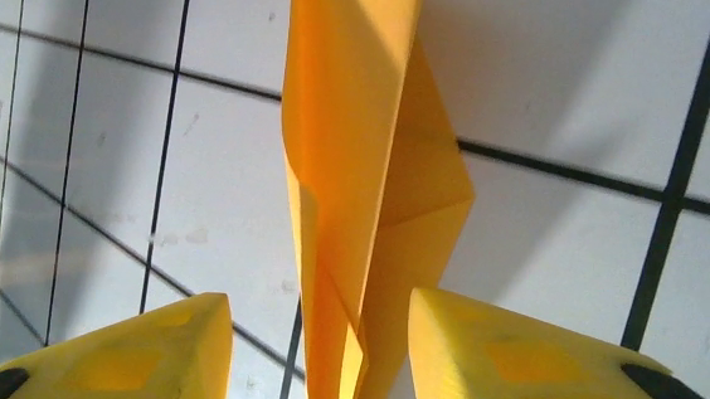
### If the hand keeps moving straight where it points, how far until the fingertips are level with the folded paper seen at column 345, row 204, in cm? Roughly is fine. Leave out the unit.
5

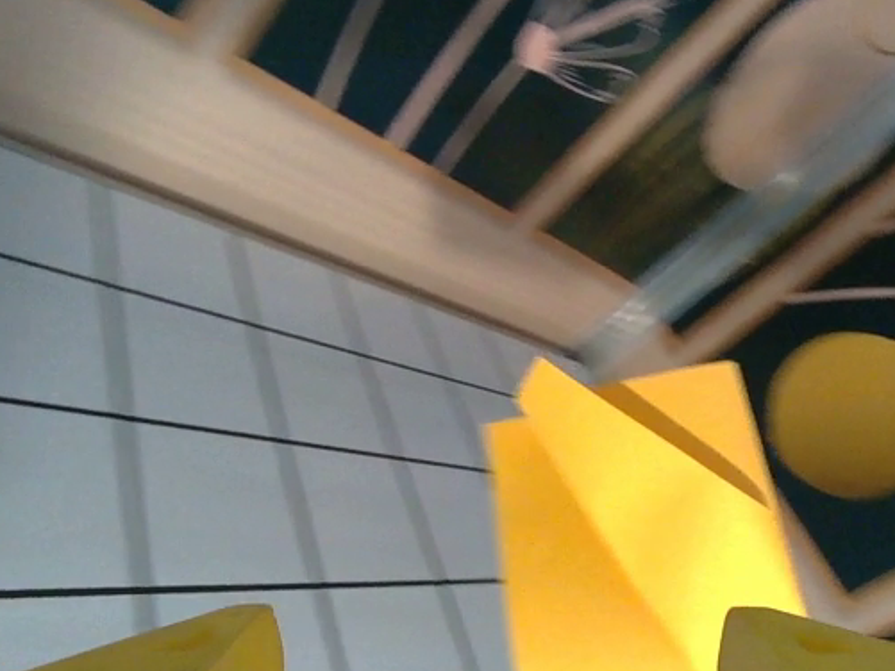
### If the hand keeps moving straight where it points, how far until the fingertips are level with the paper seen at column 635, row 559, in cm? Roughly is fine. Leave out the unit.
11

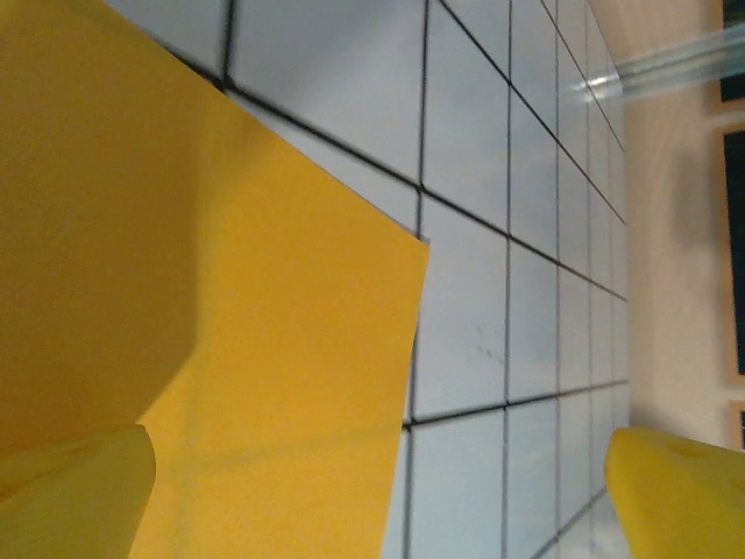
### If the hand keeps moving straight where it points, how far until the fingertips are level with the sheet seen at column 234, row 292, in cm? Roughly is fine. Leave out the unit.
4

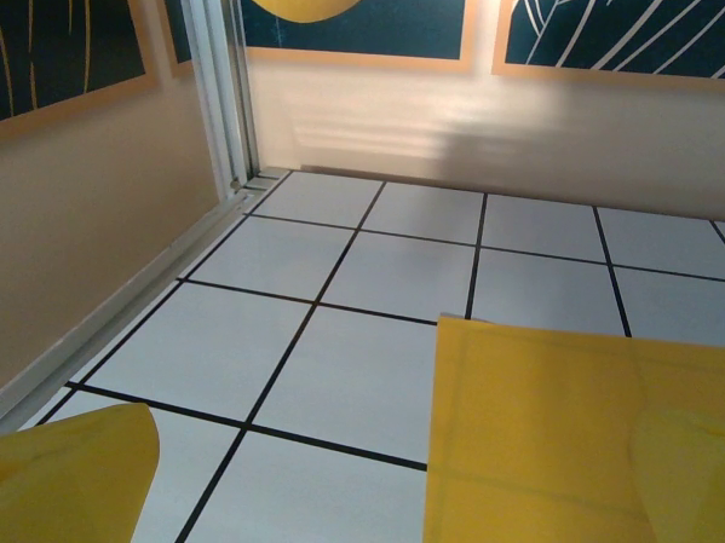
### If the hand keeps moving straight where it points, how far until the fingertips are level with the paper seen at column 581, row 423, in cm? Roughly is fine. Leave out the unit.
11

